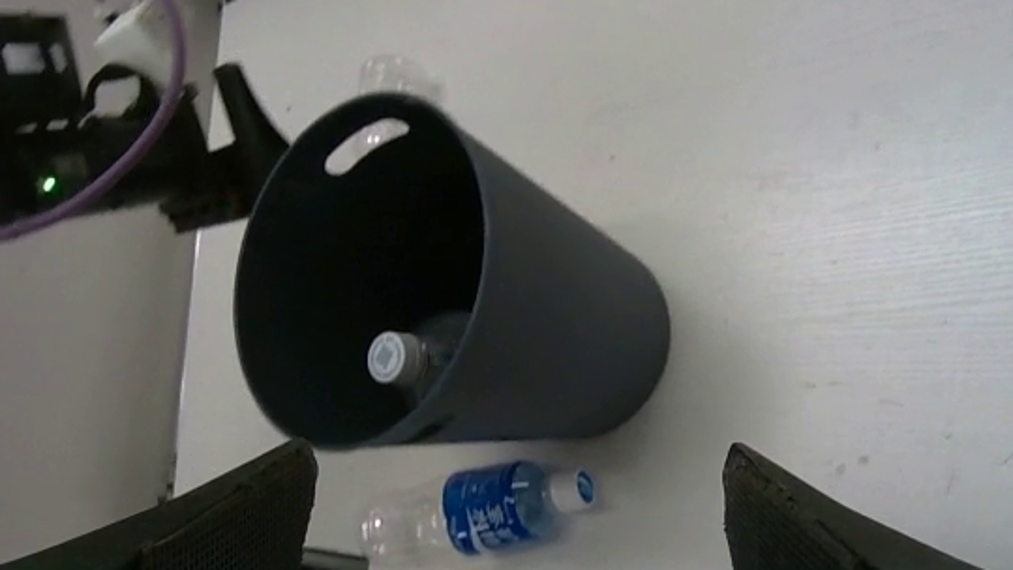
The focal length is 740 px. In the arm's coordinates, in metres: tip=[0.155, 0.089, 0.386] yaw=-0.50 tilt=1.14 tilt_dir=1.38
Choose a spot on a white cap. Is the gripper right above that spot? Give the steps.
White cap: pixel (394, 355)
Where the gripper would land: (869, 483)
Error right in the image ≈ -0.214 m
Error up in the image ≈ 0.070 m
Image right, in the arm's axes = (cos(yaw), sin(yaw)) = (cos(-0.50), sin(-0.50)) = (0.878, -0.479)
Image up, in the arm's axes = (-sin(yaw), cos(yaw)) = (0.479, 0.878)
Move = error right × image right + error up × image up = -0.214 × (0.878, -0.479) + 0.070 × (0.479, 0.878) = (-0.154, 0.164) m
Target = tip + move = (0.155, 0.089) + (-0.154, 0.164) = (0.001, 0.253) m
Distance to move = √((-0.154)² + 0.164²) = 0.225 m
Lined up (within 0.02 m)? 0.225 ≥ 0.02, so no
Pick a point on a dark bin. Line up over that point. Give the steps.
Dark bin: pixel (428, 229)
Where the gripper would land: (869, 483)
Error right in the image ≈ -0.252 m
Error up in the image ≈ 0.173 m
Image right, in the arm's axes = (cos(yaw), sin(yaw)) = (cos(-0.50), sin(-0.50)) = (0.878, -0.479)
Image up, in the arm's axes = (-sin(yaw), cos(yaw)) = (0.479, 0.878)
Move = error right × image right + error up × image up = -0.252 × (0.878, -0.479) + 0.173 × (0.479, 0.878) = (-0.138, 0.273) m
Target = tip + move = (0.155, 0.089) + (-0.138, 0.273) = (0.017, 0.362) m
Distance to move = √((-0.138)² + 0.273²) = 0.306 m
Already lined up (within 0.02 m)? 0.306 ≥ 0.02, so no
